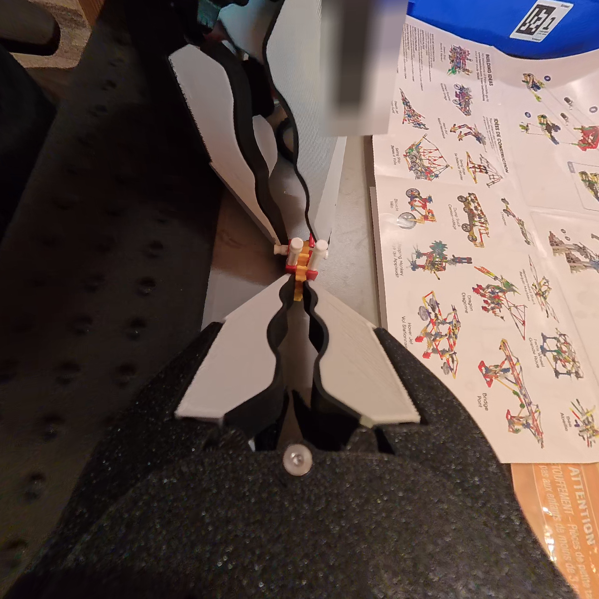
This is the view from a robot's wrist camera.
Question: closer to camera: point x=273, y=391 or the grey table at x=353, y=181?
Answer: Point x=273, y=391.

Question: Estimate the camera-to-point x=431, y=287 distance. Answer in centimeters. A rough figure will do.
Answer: 17cm.

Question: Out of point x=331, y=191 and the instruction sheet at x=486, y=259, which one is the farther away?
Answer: The instruction sheet at x=486, y=259.

